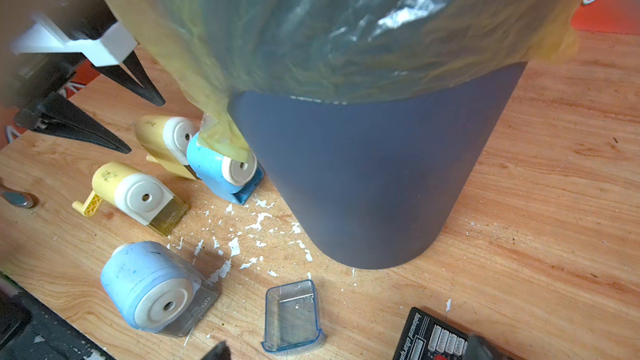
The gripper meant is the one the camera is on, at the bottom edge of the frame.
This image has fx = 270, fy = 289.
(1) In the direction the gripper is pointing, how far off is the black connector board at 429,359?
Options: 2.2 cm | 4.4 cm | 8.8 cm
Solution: 8.8 cm
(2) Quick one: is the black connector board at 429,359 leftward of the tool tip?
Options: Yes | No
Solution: No
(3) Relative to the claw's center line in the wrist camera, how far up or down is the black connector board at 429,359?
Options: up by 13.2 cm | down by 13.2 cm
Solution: down by 13.2 cm
